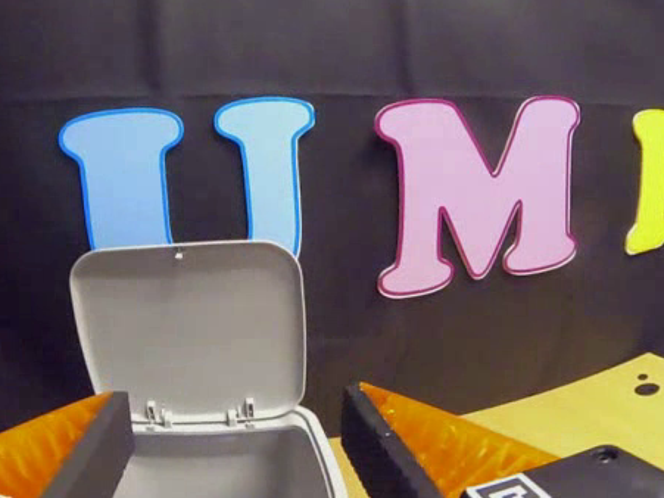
estimated depth of the spot at pixel (387, 125) = 0.621 m.
distant one of the spot at pixel (433, 367), the spot at pixel (383, 80) = The spot at pixel (433, 367).
proximity winner the spot at pixel (542, 314) vs the spot at pixel (468, 8) = The spot at pixel (468, 8).
the spot at pixel (542, 314) → the spot at pixel (387, 125) length = 0.450 m.
